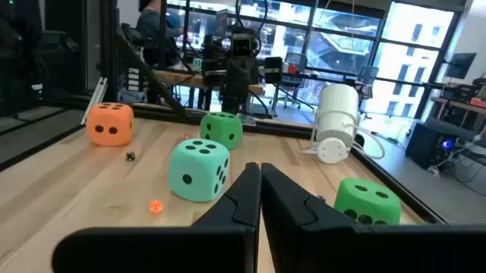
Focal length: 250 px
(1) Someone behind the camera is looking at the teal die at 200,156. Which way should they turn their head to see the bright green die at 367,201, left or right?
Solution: Right.
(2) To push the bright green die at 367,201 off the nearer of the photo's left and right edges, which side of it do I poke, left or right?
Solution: Left.
